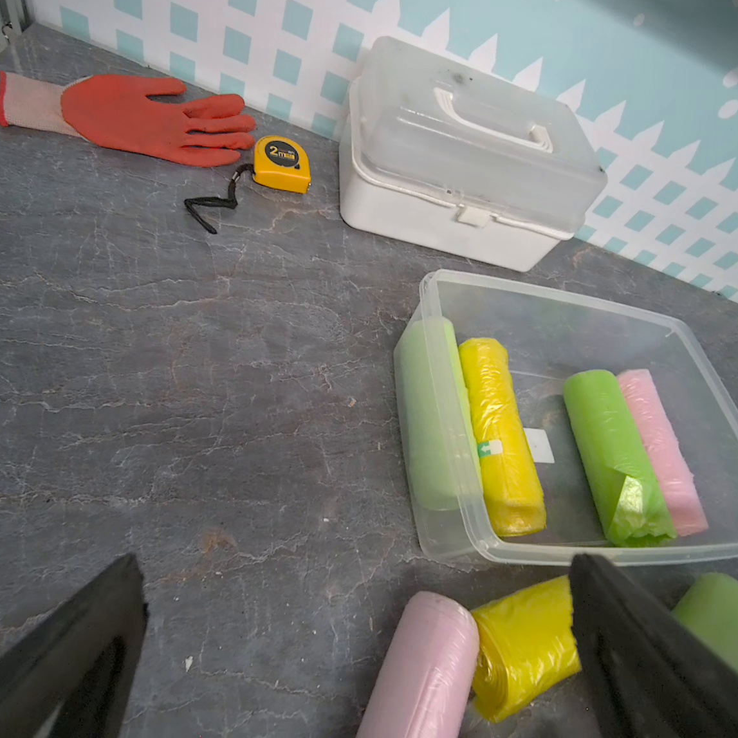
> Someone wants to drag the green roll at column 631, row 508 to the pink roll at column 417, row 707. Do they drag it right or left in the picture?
left
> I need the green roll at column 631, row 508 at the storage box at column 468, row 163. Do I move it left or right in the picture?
left
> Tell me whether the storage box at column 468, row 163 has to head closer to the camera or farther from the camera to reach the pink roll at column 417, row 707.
closer
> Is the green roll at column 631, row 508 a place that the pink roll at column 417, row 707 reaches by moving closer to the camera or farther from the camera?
farther
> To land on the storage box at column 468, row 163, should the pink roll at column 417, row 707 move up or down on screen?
up
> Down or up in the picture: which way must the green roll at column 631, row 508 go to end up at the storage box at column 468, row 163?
up
